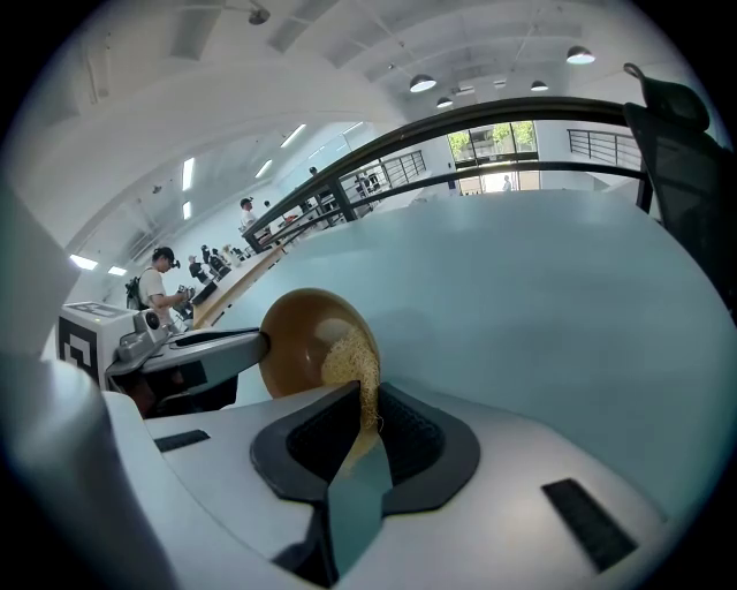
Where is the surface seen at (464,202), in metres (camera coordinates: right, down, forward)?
(0.253, -0.249, 0.387)

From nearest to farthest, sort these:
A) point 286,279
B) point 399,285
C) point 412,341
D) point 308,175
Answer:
point 412,341, point 399,285, point 286,279, point 308,175

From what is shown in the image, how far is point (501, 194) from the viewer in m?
0.345

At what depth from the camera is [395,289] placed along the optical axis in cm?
25.2

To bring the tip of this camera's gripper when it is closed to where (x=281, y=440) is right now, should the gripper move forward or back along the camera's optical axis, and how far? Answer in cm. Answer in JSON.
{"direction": "back", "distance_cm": 6.0}

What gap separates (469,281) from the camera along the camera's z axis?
20.1 cm

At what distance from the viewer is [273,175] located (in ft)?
16.407

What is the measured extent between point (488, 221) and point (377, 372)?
345 millimetres

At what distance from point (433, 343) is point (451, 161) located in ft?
23.513

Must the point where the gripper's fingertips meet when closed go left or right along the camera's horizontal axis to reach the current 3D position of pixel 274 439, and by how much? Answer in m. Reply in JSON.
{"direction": "left", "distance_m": 0.026}

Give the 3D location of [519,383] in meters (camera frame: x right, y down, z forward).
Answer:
(0.119, 0.067, 0.102)

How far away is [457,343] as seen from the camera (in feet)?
0.500

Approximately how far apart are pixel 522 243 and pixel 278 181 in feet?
23.985

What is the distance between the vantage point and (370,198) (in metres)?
0.799

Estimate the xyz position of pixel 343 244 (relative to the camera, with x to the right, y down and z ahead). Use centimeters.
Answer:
(-7.2, -15.5, 49.9)

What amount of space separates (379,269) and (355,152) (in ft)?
2.094

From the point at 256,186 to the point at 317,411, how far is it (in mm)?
6993

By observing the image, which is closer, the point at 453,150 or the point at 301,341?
the point at 301,341

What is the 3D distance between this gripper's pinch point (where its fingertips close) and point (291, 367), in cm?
6.8

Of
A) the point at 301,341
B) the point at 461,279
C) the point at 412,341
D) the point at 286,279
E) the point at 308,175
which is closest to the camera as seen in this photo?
the point at 301,341

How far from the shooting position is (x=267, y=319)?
0.134m

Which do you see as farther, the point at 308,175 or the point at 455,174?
the point at 308,175

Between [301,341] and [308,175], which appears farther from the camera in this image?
[308,175]

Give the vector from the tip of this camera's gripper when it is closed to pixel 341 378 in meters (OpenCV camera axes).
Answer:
(-0.013, 0.007, 0.014)

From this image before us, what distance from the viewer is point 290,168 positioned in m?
4.830

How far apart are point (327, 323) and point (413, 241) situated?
0.895 feet

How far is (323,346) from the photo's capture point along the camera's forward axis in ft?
0.458
